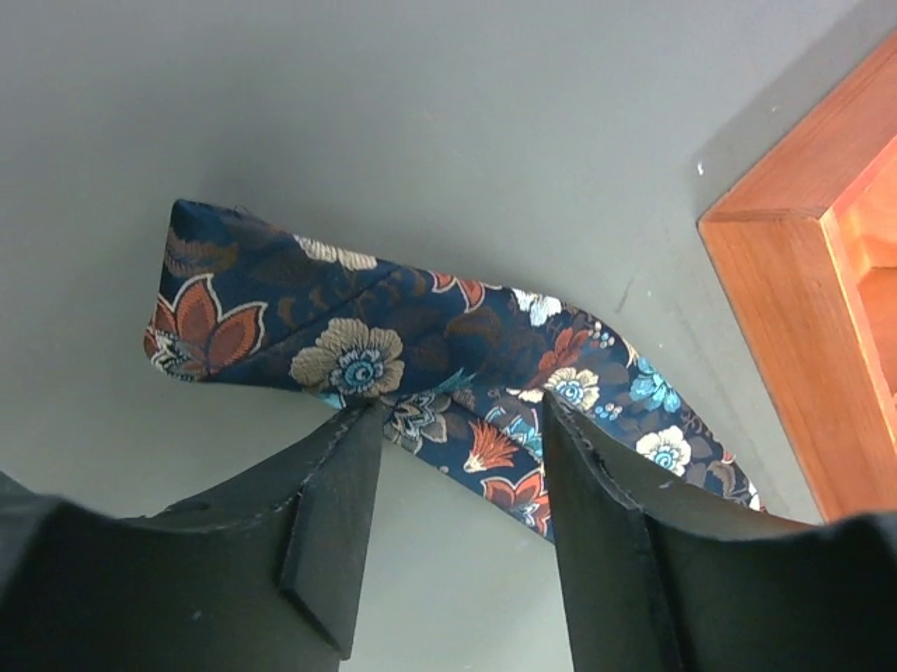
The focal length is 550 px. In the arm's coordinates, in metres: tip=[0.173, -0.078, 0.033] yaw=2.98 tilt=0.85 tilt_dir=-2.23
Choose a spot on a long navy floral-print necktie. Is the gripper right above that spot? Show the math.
Long navy floral-print necktie: at (266, 307)
Where the gripper would land: (442, 398)
Error right in the picture ≈ -0.050 m
Error up in the picture ≈ 0.030 m
Picture right, in the arm's axes = (cos(yaw), sin(yaw)) = (cos(2.98), sin(2.98)) = (-0.987, 0.161)
Picture up, in the arm's axes = (-sin(yaw), cos(yaw)) = (-0.161, -0.987)
Move = error right × picture right + error up × picture up = -0.050 × (-0.987, 0.161) + 0.030 × (-0.161, -0.987) = (0.045, -0.038) m
Goal = tip + move = (0.173, -0.078) + (0.045, -0.038) = (0.218, -0.116) m
Distance to move = √(0.045² + (-0.038)²) = 0.059 m
Lined up (within 0.02 m)? 0.059 ≥ 0.02, so no
